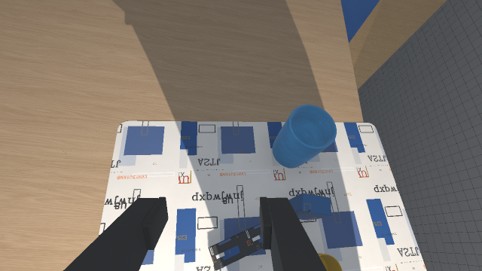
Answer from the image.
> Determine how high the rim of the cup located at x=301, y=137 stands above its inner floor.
0.100m
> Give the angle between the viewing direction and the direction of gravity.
26 deg
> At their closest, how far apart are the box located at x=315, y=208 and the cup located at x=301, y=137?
0.057m
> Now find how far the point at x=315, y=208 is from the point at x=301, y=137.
0.151m
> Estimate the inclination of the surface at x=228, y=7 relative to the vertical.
90 deg
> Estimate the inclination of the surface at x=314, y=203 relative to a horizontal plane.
0 deg
